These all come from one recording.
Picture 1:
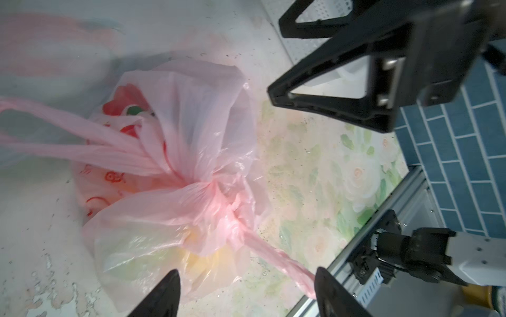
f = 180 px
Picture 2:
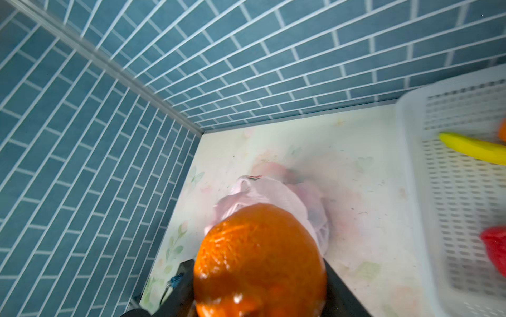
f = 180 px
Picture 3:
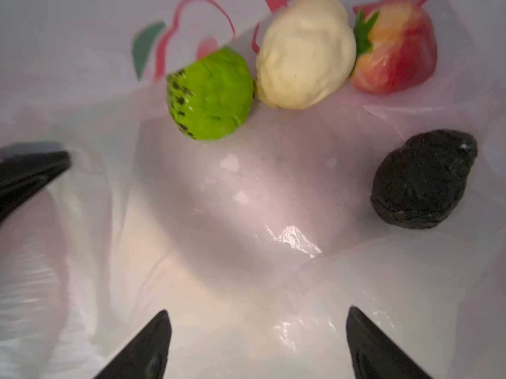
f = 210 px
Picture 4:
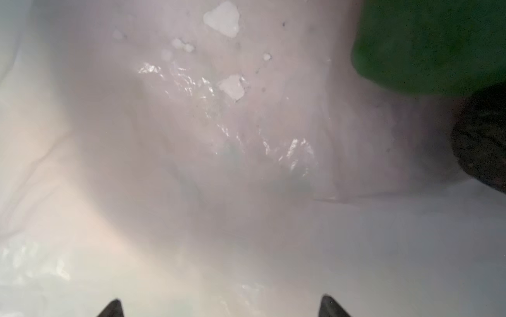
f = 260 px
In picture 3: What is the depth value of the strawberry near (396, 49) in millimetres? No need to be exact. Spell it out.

One hundred fifty-six millimetres.

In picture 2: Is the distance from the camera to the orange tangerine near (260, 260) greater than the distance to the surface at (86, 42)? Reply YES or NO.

NO.

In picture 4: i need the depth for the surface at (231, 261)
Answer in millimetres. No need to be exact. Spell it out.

One hundred sixty-three millimetres.

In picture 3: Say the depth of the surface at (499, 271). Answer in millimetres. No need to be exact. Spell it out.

One hundred eighty-five millimetres.

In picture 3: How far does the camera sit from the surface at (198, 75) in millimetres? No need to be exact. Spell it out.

One hundred fifty-one millimetres.

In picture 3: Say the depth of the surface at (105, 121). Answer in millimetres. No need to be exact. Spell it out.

Two hundred forty millimetres.

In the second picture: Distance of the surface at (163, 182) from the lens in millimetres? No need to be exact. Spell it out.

Eight hundred eight millimetres.

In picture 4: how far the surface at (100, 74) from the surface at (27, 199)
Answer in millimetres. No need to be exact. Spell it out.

Eighty-nine millimetres.

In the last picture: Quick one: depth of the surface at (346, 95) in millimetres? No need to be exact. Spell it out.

One hundred fifty-seven millimetres.

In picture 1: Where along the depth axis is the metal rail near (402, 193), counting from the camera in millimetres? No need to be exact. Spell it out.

Five hundred thirty-one millimetres.

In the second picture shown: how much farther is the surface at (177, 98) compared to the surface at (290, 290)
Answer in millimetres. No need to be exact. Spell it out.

Six hundred sixty-five millimetres.

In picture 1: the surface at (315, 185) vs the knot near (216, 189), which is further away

The surface at (315, 185).

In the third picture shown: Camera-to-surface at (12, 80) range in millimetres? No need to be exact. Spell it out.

Two hundred fifty-six millimetres.

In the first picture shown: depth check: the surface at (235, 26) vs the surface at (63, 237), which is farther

The surface at (235, 26).

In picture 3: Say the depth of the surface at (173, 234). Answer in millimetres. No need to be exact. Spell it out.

Two hundred twenty-eight millimetres.

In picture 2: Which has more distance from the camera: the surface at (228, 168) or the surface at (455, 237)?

The surface at (228, 168).

